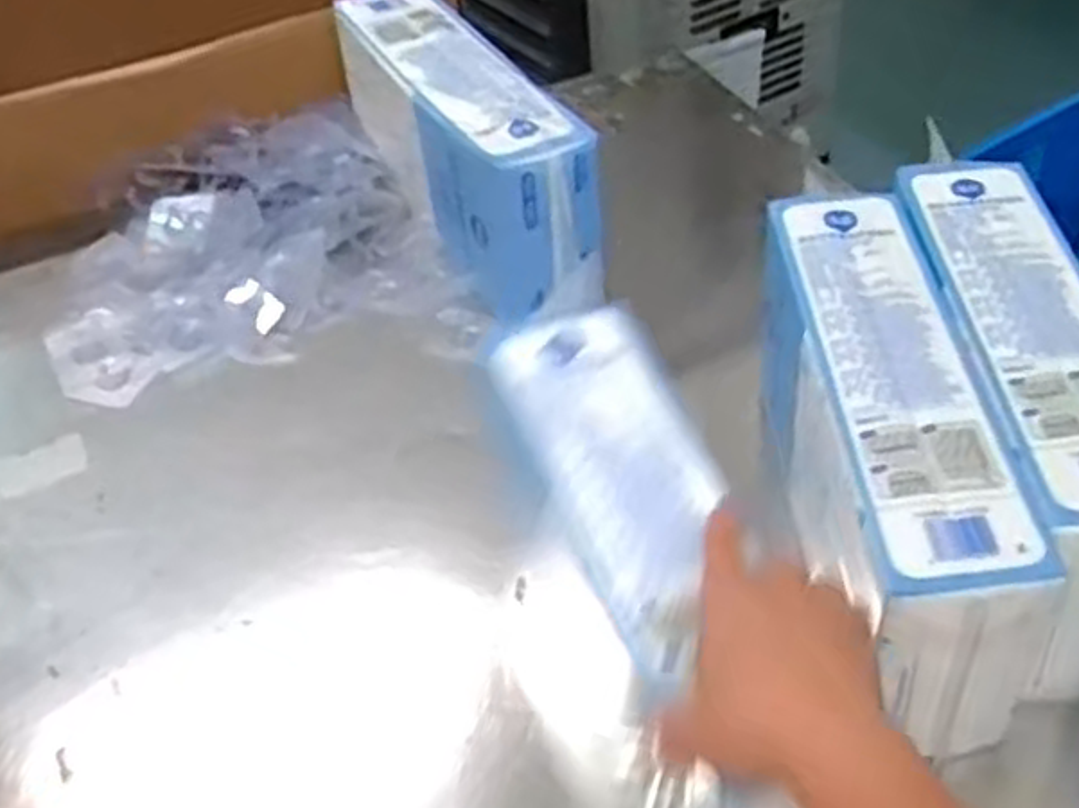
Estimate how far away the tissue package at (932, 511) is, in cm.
69.1
